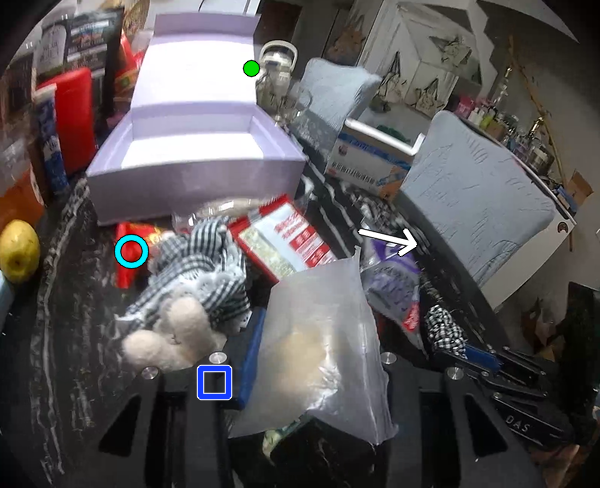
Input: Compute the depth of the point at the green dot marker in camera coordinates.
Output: ~34.8 cm
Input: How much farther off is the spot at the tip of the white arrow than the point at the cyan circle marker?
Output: ~15.0 cm
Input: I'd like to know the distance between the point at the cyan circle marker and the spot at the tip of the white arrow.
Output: ~31.1 cm
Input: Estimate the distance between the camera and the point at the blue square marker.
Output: ~6.2 cm
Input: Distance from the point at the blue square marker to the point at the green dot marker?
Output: ~48.4 cm
